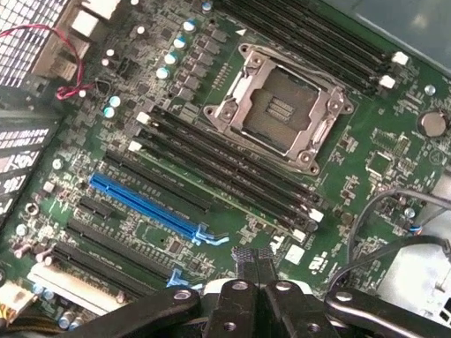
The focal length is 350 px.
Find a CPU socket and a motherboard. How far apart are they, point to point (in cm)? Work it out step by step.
CPU socket: at (281, 108), depth ≈ 27.5 cm
Motherboard: at (244, 119), depth ≈ 27.3 cm
Gap in the image plane ≈ 3.1 cm
Depth gap = 27.5 − 27.3 = 0.2 cm
Total distance = √(gap in the image plane² + depth gap²) = √(3.1² + 0.2²) = 3.1 cm
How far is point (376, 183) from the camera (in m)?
0.282
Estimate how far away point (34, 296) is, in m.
0.269
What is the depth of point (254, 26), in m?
0.271
